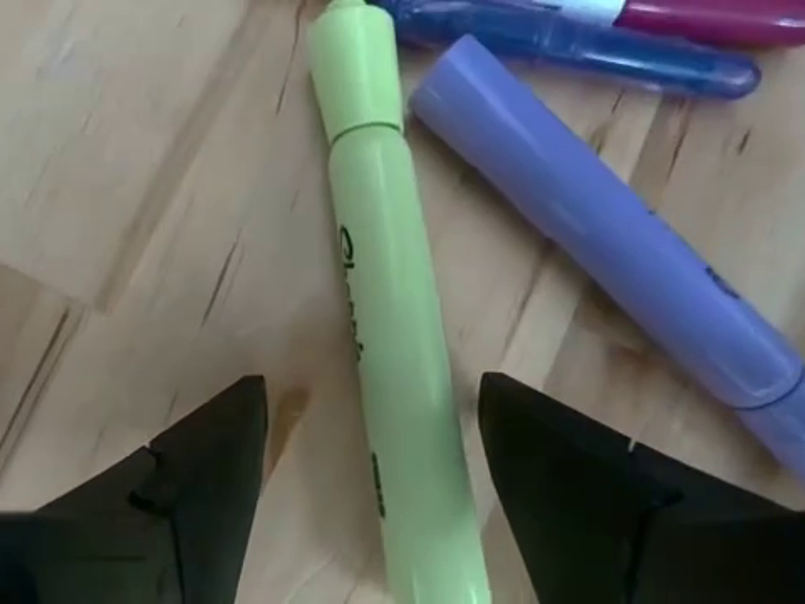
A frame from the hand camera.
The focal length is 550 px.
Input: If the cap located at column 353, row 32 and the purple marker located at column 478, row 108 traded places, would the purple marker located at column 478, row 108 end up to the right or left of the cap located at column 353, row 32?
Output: Left.
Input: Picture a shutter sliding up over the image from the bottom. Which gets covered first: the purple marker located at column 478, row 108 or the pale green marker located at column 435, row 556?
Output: The pale green marker.
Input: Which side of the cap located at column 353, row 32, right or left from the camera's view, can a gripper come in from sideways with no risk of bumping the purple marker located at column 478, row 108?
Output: Left.
